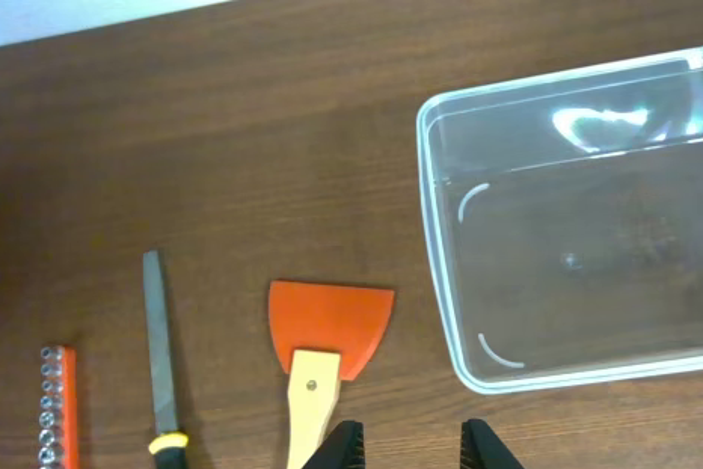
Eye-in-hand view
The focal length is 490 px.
Tell the distance of the fingers tips to the container at <661, 189>. (Unit: mm) Digits only. 355
Tell the distance of the fingers tips to the orange blade at <329, 317>. (Unit: mm) Digits only. 284
